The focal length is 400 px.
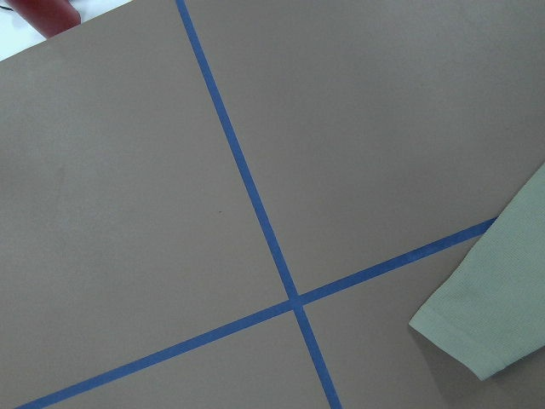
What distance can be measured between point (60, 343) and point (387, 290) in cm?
32.9

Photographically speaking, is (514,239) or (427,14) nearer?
(514,239)

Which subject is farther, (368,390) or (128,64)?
(128,64)

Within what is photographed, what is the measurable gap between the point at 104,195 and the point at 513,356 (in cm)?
42.2

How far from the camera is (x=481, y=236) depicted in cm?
37.1

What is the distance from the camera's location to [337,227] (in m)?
0.389

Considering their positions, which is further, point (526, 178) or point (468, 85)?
point (468, 85)

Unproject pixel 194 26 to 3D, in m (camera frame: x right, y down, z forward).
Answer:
(-0.090, -0.207, 0.455)

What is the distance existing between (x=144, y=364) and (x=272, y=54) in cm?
34.8

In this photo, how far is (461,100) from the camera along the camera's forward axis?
15.70 inches

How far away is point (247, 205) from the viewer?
0.405 meters

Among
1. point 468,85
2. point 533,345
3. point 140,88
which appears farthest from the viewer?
point 140,88

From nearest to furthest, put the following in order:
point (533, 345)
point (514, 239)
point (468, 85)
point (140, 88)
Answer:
point (533, 345), point (514, 239), point (468, 85), point (140, 88)

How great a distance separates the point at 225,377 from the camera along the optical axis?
37.5 centimetres

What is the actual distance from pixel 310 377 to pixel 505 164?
27.5 cm

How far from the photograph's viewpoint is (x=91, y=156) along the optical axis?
17.26 inches

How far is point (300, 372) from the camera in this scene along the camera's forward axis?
0.367 metres

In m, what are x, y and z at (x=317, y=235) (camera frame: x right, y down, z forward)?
(0.044, 0.028, 0.390)

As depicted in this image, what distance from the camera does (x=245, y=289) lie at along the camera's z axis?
38.8 cm

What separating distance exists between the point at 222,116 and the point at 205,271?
166 millimetres

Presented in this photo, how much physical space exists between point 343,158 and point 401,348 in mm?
188

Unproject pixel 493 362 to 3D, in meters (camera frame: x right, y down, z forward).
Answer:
(0.186, 0.132, 0.334)

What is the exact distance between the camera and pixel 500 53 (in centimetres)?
40.3
